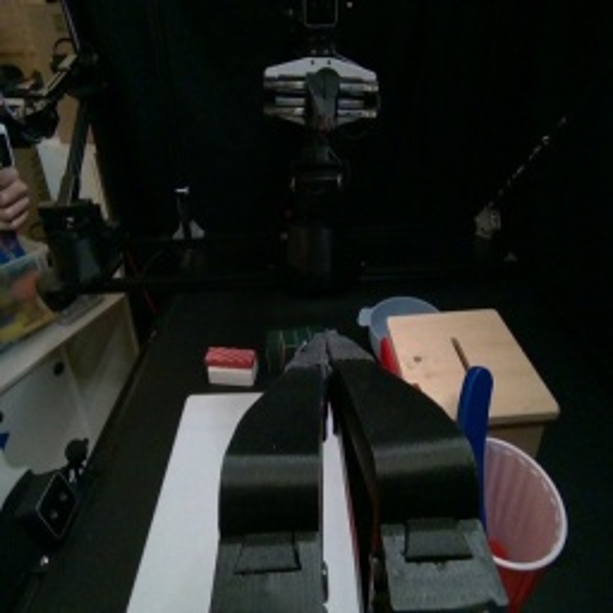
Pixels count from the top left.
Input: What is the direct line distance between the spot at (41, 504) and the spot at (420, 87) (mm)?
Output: Roughly 848 mm
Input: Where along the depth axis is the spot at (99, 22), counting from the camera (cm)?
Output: Roughly 77.0 cm
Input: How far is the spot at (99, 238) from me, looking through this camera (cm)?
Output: Roughly 79.2 cm
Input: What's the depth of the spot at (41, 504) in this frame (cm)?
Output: Roughly 40.1 cm
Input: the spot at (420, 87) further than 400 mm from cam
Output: Yes
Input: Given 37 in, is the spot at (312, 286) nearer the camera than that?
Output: Yes
